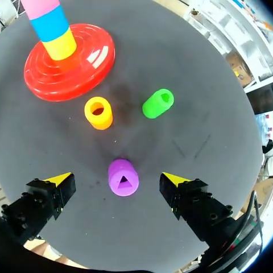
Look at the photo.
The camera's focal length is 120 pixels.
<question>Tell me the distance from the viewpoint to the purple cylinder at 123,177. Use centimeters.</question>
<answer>11.6 cm.</answer>
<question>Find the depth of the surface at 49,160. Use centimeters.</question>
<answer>14.6 cm.</answer>
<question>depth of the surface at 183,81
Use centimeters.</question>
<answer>19.5 cm.</answer>
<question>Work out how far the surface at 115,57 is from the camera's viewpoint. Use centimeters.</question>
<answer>17.2 cm.</answer>
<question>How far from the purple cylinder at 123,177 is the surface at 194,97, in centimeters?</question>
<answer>18.5 cm.</answer>
